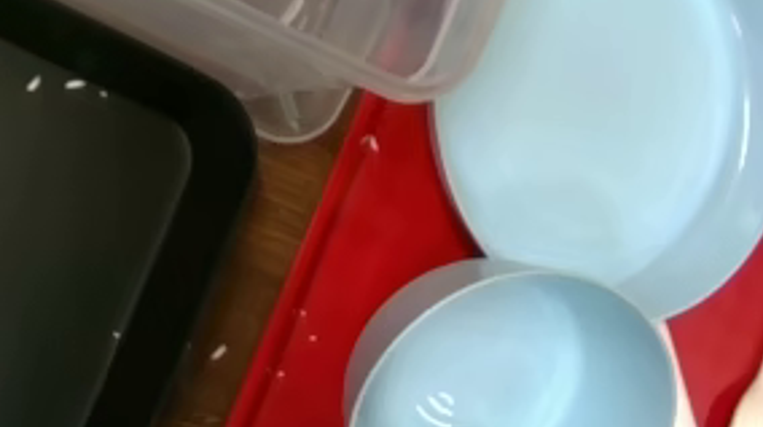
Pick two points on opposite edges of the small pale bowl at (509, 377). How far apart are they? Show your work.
Actual size ≈ 12.3 cm
Edges: (350, 422), (670, 422)
Size in the image = 670 − 350 = 320 px
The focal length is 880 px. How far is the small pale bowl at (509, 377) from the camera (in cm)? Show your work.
Distance from the camera = focal length × actual size / size in the image = 880 × 12.3 / 320 = 33.8 cm
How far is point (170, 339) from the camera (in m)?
0.28
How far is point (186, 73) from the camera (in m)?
0.27
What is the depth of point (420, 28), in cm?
24.2
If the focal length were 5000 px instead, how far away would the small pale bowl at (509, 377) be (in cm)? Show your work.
Distance from the camera = focal length × actual size / size in the image = 5000 × 12.3 / 320 = 192.2 cm
